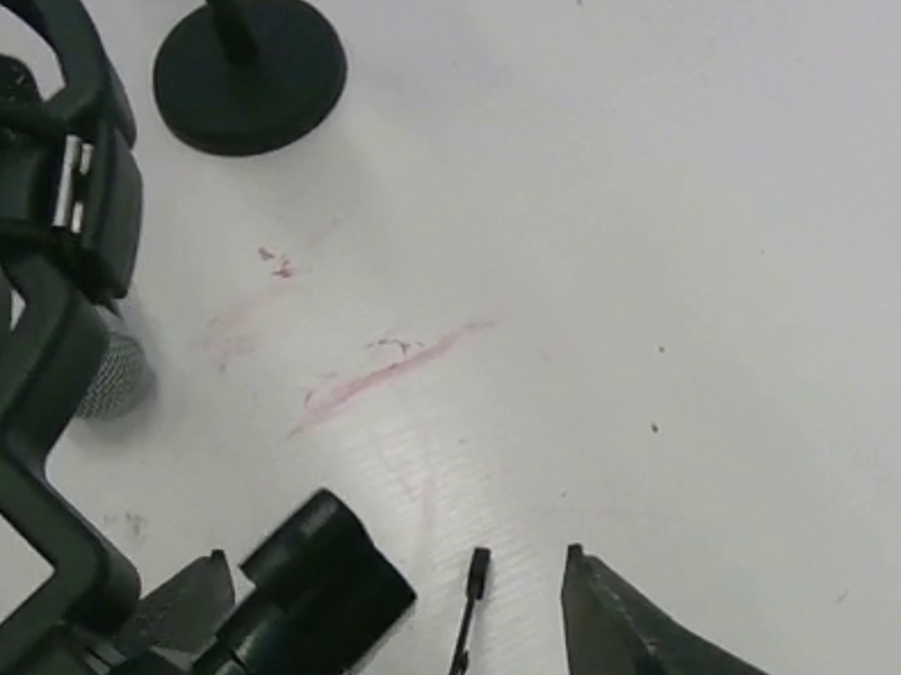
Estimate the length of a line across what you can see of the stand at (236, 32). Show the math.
Physical size ≈ 9.5 cm
Edge pixels: (175, 28), (338, 40)
Apparent size = sqrt((338 - 175)^2 + (40 - 28)^2) = 163 px
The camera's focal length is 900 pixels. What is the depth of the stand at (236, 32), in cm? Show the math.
Distance = focal length * physical size / apparent size = 900 * 9.5 / 163 = 52.5 cm
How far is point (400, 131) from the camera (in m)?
0.488
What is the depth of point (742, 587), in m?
0.380
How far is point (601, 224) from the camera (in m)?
0.454
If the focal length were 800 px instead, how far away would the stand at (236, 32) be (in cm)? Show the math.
Distance = focal length * physical size / apparent size = 800 * 9.5 / 163 = 46.6 cm
